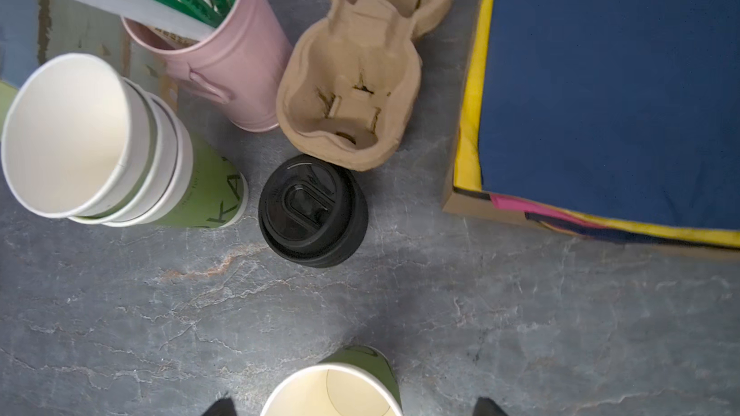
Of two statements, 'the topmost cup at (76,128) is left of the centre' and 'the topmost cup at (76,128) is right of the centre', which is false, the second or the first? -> the second
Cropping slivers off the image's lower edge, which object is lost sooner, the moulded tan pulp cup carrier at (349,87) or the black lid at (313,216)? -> the black lid
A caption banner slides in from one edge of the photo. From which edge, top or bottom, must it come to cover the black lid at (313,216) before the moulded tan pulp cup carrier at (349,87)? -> bottom
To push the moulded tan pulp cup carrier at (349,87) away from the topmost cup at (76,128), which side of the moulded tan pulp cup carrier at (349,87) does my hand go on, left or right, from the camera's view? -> left
